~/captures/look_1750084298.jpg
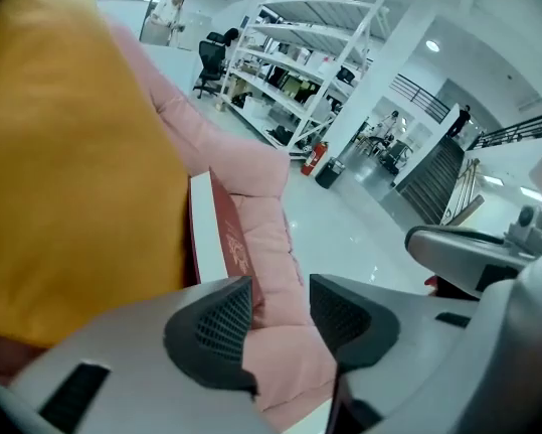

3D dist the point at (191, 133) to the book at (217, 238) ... 27.7 cm
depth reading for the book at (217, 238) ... 22.6 cm
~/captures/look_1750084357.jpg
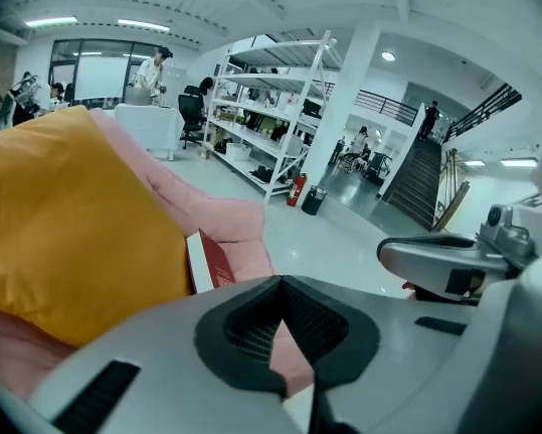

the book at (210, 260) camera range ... 38.2 cm
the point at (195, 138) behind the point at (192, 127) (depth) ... 40.3 cm
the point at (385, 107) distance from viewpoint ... 461.5 cm
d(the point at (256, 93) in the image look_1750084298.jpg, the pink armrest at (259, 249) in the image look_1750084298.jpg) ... 251.5 cm
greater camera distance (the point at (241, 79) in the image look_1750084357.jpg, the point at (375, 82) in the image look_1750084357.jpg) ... the point at (375, 82) in the image look_1750084357.jpg
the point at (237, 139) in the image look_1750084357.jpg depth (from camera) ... 245.4 cm
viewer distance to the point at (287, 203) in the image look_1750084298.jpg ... 134.9 cm
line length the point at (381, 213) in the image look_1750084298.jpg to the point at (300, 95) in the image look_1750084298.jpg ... 238.0 cm
